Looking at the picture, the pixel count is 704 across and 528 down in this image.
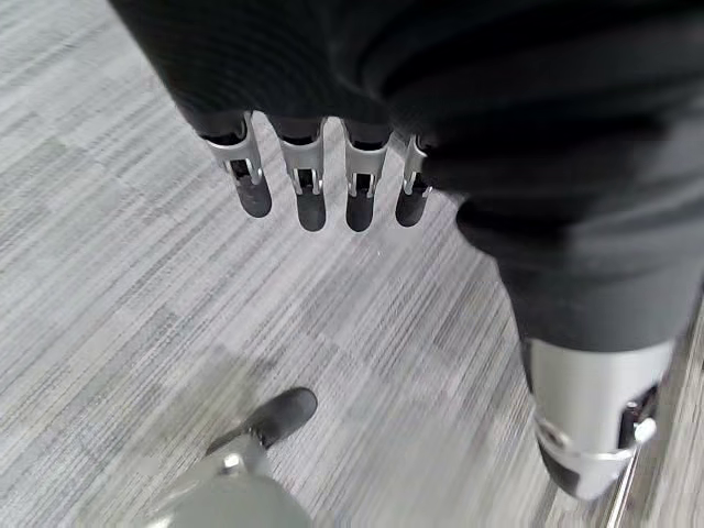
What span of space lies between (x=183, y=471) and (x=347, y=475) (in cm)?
23.9

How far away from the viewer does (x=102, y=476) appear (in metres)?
0.469

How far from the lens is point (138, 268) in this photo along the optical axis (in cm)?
54.2

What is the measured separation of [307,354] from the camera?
22.29 inches

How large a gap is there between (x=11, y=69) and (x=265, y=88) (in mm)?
809

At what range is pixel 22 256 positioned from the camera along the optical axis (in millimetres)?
510

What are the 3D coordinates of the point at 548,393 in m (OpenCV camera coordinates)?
(0.044, 0.026, 0.081)

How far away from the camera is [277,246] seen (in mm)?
596

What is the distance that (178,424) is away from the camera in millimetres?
503

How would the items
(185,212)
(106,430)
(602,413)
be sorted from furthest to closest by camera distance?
(185,212) → (106,430) → (602,413)

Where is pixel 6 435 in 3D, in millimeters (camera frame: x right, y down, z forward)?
(-471, 202, 452)

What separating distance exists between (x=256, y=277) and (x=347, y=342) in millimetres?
187

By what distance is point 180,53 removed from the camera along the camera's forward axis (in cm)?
6.9

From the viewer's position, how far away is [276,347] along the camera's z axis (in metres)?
0.558

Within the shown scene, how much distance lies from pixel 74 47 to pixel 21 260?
0.386 metres

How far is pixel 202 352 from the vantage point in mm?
531

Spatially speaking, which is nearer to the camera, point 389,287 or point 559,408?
point 559,408

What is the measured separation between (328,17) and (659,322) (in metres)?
0.078

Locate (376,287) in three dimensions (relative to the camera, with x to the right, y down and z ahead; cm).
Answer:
(3.1, 0.7, 61.9)

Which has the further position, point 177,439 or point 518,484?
point 518,484

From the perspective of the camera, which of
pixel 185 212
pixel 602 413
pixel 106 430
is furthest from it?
pixel 185 212

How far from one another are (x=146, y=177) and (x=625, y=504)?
1.048 meters

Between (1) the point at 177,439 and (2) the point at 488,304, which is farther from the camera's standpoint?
(2) the point at 488,304
